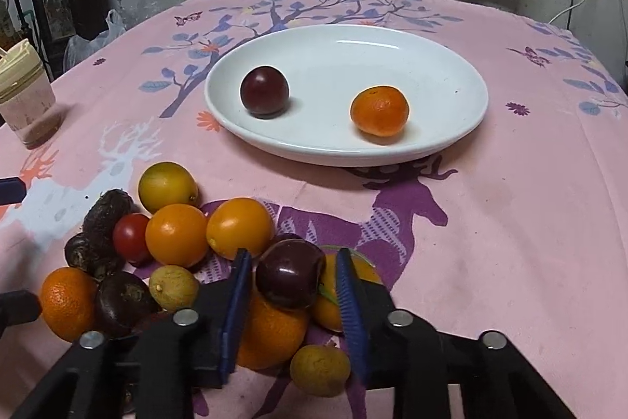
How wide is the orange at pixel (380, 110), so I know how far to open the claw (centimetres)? 4.3 cm.
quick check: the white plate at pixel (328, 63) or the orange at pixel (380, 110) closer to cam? The orange.
